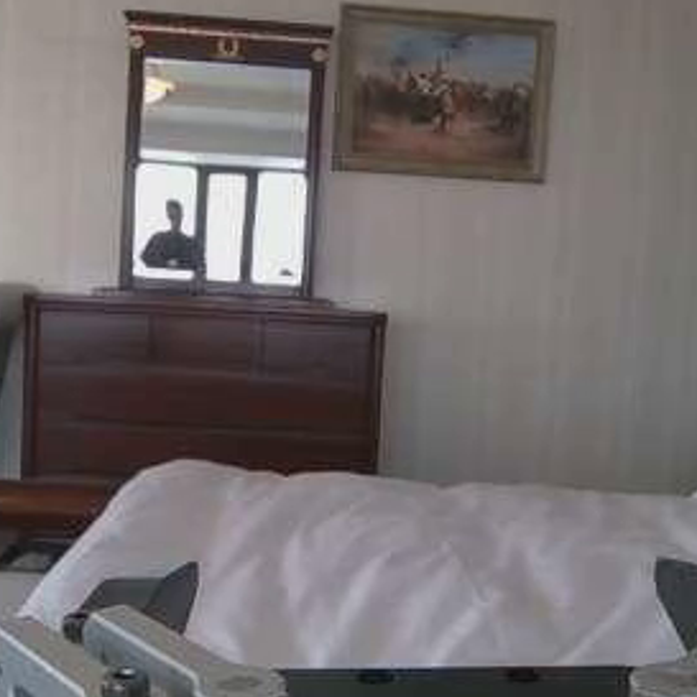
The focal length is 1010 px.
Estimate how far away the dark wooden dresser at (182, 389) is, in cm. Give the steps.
Real size ~ 113.4 cm
Edges: (27, 385), (379, 395)
Size in pixels = sqrt((379 - 27)**2 + (395 - 385)**2) = 352 px
Depth = focal length * real size / size in pixels = 1010 * 113.4 / 352 = 325.4 cm
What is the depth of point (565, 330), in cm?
390.0
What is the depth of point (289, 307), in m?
3.307
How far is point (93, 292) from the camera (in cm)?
349.8
